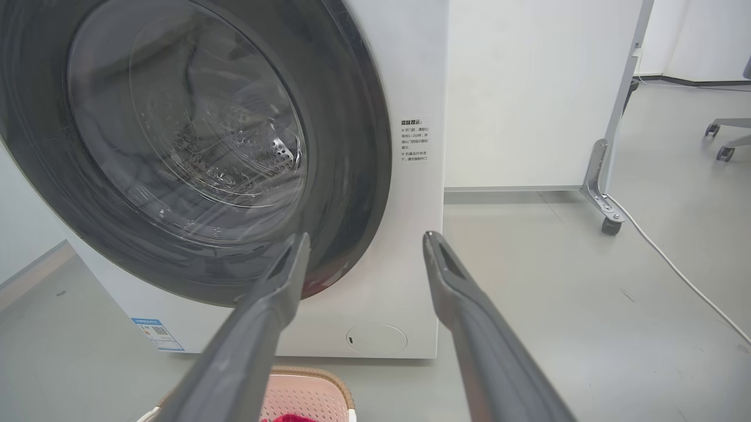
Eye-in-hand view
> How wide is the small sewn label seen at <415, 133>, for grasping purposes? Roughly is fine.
I'd say 3 centimetres.
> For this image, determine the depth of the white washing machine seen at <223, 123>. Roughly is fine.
About 37 centimetres.
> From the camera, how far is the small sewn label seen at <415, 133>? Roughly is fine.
That's 32 centimetres.
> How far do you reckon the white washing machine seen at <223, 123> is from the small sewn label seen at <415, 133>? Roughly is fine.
It comes to 25 centimetres.
